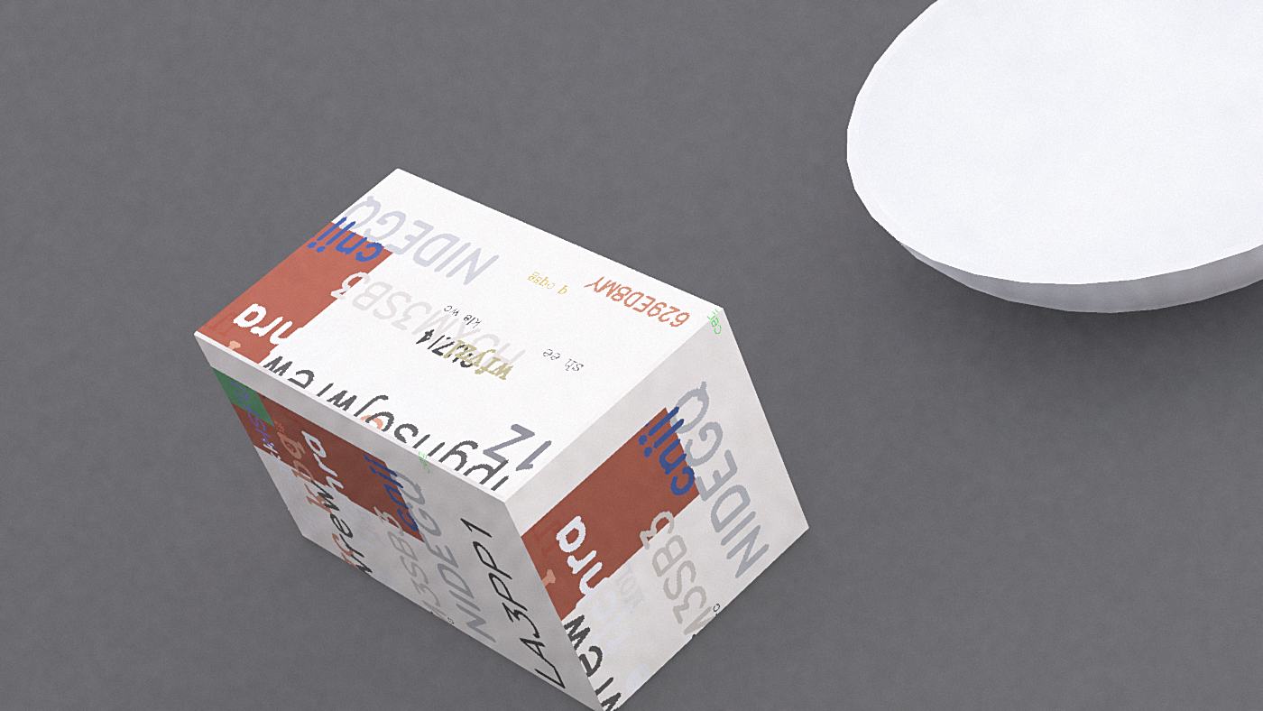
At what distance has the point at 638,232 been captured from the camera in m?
0.824

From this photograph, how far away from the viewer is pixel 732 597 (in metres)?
0.699

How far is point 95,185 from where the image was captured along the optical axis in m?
0.937

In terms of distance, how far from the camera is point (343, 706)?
716 mm

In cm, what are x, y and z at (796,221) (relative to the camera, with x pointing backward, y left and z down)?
(-80.5, -4.5, -3.7)

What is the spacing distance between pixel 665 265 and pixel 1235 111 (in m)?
0.159

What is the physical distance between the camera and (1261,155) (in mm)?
756

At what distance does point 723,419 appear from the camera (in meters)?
0.678

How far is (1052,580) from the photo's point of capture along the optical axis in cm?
67.2

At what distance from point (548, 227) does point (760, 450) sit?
0.558 ft

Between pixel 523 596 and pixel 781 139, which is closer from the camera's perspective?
pixel 523 596

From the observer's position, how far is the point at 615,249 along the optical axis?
82.1cm

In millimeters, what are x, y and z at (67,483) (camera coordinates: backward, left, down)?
(-821, 158, 36)

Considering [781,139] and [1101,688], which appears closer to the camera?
[1101,688]

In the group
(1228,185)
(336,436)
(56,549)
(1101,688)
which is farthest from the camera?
(56,549)

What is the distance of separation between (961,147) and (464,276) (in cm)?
15.3

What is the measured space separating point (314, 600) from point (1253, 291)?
0.248 meters

